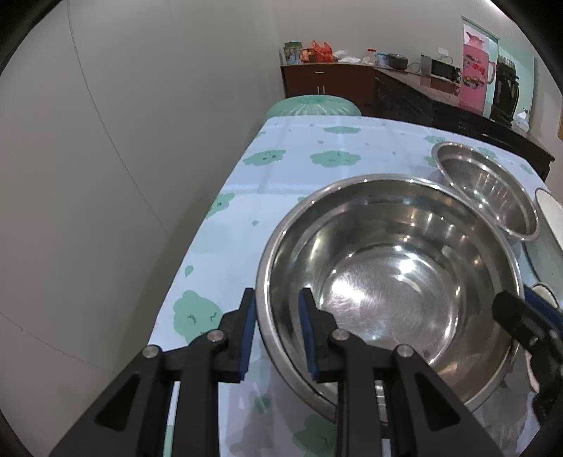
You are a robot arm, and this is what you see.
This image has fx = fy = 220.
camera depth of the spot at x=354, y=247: 0.158 meters
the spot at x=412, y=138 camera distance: 0.312 meters
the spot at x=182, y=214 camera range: 0.581 meters
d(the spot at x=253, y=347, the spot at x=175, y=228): 0.495 meters
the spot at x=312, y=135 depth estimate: 0.342 meters
